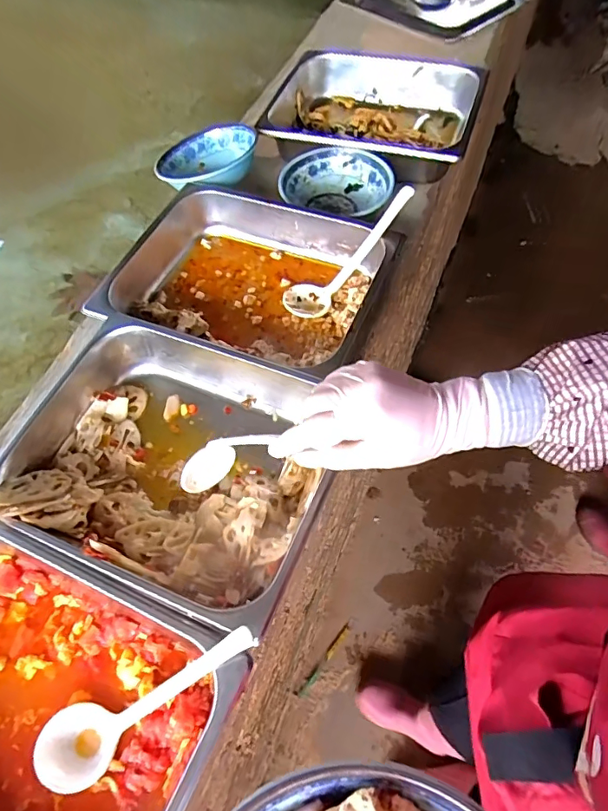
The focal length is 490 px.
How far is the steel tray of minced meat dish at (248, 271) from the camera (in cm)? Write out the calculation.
Opposite edges: (93, 291), (377, 291)
Physical size: about 36.9 cm
Size in the image = 377 - 93 = 284 px
Depth = focal length * physical size / size in the image = 490 * 36.9 / 284 = 63.7 cm
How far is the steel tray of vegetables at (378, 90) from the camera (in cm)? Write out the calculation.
Opposite edges: (278, 88), (474, 117)
Physical size: about 33.0 cm
Size in the image = sqrt((474 - 278)^2 + (117 - 88)^2) = 198 px
Depth = focal length * physical size / size in the image = 490 * 33.0 / 198 = 81.7 cm
